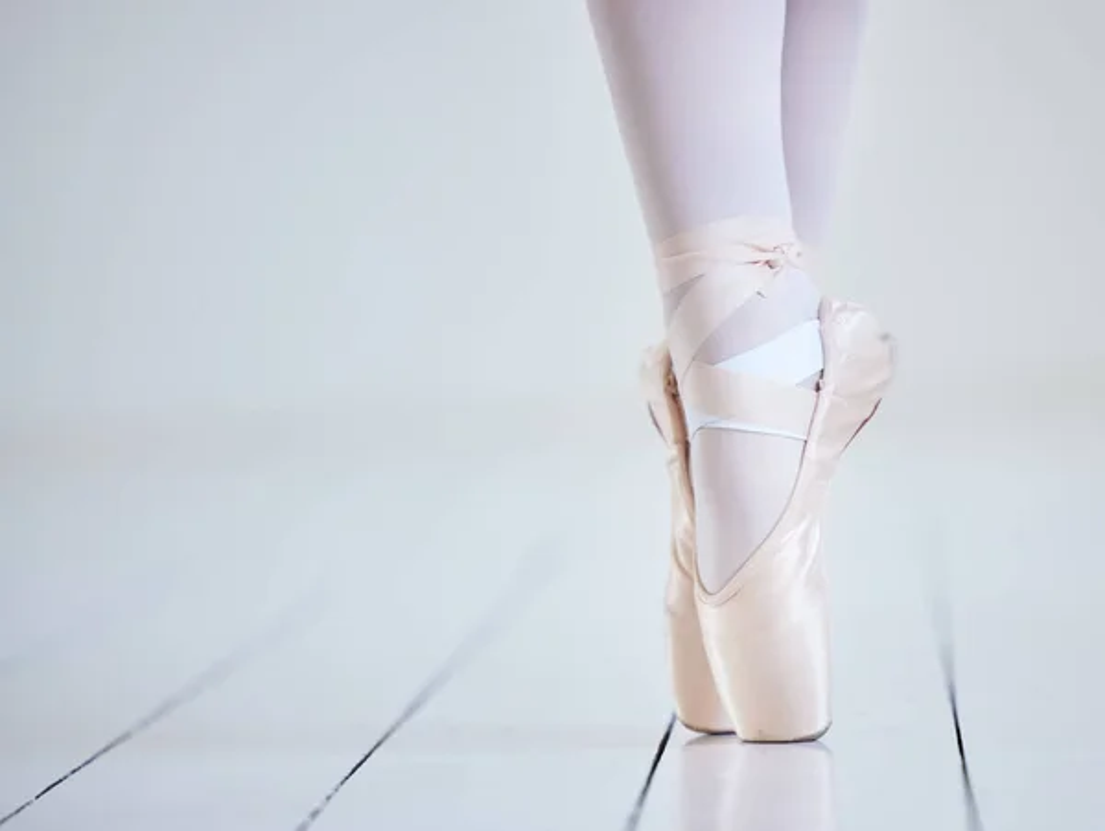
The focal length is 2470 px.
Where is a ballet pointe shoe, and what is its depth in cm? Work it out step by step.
Position in the image: (789, 559)
Endpoints: (756, 739), (767, 227)
Apparent span = sqrt((767 - 756)**2 + (739 - 227)**2) = 512 px
Physical span ~ 26.0 cm
Distance = focal length * physical span / apparent span = 2470 * 26.0 / 512 = 125.4 cm
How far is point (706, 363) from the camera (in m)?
1.257
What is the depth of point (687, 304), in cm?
126.0
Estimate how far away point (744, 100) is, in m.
1.240
